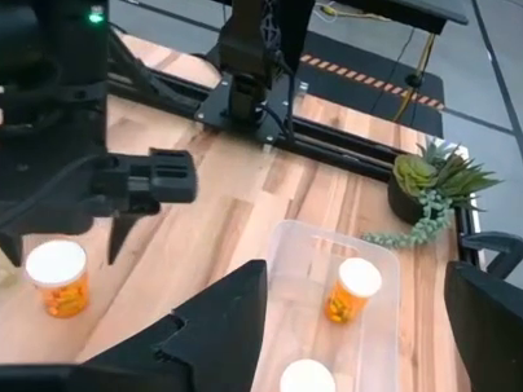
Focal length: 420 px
[request] If a level laser beam moves downward across the image from its top, which of the small medicine bottle at column 56, row 260 or the white cap at column 306, row 383 does it cross first?
[reply] the small medicine bottle
[request] If someone behind the camera can't find the white cap at column 306, row 383, should I say check to the right or left of the small medicine bottle at column 56, row 260?
[reply] right
[request] Along the image's horizontal, which way should someone push the small medicine bottle at column 56, row 260 to move it toward the white cap at column 306, row 383, right or left?
[reply] right
